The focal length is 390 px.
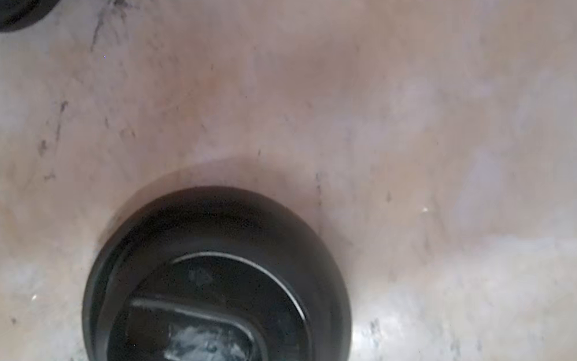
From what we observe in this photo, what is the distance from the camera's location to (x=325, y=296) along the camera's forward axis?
11.7 cm

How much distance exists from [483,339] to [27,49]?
6.80 inches

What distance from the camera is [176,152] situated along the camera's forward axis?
0.400ft

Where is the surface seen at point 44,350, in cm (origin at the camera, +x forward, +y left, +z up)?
(12.4, 9.0, -5.9)

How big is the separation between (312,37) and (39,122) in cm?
8.9

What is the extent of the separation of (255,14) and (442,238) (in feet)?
0.285

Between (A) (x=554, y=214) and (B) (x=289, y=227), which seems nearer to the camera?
(B) (x=289, y=227)

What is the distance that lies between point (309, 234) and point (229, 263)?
0.026 metres

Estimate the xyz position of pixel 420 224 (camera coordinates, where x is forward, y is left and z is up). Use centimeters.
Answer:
(13.4, -4.0, -1.4)

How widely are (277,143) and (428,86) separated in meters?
0.046

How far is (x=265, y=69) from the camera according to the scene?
122 mm

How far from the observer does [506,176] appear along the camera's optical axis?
0.135m

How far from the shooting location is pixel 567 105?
0.134 meters

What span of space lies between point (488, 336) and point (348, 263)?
0.052 meters

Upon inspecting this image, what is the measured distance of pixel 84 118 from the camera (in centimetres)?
11.7

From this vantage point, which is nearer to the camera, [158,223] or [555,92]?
[158,223]

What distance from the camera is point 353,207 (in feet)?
0.429

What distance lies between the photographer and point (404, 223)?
0.133 meters

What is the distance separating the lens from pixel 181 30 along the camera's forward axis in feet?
0.387

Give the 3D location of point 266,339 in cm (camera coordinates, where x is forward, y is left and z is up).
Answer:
(11.3, 0.7, -4.4)

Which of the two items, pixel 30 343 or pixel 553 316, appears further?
pixel 553 316
